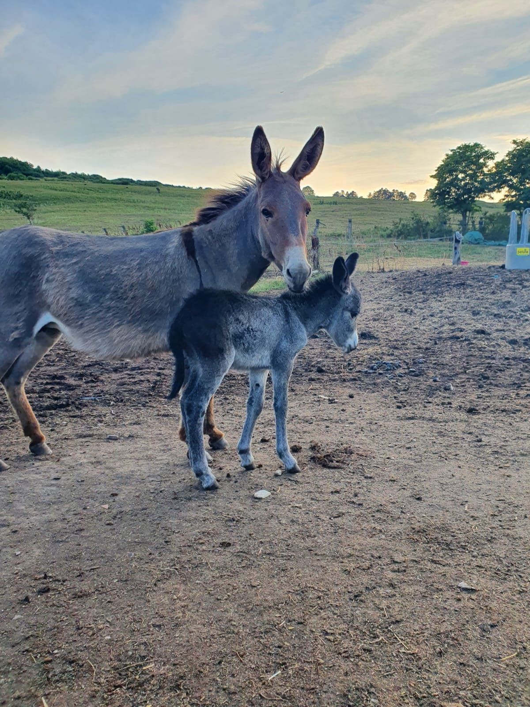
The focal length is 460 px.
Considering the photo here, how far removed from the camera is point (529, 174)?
4872 cm

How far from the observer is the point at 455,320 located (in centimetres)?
1107

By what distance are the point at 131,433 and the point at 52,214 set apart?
185 feet

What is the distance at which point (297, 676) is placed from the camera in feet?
7.76

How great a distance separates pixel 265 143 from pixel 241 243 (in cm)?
99

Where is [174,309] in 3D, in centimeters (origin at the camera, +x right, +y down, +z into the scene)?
(-93, -45, 473)

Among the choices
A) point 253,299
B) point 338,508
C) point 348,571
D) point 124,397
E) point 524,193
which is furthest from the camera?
point 524,193

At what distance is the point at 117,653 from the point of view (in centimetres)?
253

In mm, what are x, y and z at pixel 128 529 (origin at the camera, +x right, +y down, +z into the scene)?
(-1122, 1441, 3773)

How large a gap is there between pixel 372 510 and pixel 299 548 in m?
0.83

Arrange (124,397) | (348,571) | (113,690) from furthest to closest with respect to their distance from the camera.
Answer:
(124,397)
(348,571)
(113,690)

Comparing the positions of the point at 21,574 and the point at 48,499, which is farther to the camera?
the point at 48,499

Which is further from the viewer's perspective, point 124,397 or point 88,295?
point 124,397

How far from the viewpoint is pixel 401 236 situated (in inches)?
1901

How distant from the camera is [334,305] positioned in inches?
204

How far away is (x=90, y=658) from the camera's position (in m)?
2.51

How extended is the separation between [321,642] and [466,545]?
148 cm

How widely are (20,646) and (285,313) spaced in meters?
3.48

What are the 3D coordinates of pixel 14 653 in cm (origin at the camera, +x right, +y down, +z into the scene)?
(-139, 167, 256)

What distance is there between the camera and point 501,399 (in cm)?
656

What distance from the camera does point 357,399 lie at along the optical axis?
681 cm

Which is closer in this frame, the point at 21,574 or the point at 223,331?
the point at 21,574

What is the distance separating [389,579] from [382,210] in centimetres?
8112
